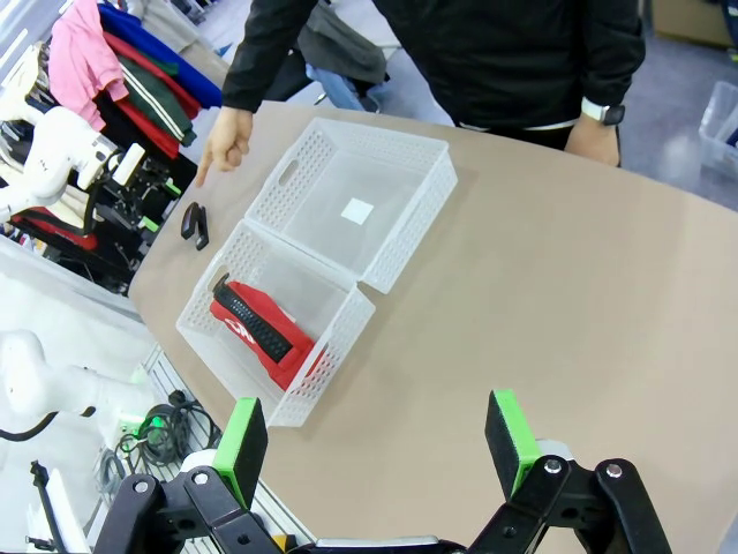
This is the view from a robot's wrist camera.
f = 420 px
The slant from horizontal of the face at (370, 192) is 1°.
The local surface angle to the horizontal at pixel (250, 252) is 82°.
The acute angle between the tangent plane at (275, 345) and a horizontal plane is 26°.
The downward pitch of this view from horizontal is 51°.
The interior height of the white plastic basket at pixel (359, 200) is 7.1 centimeters.
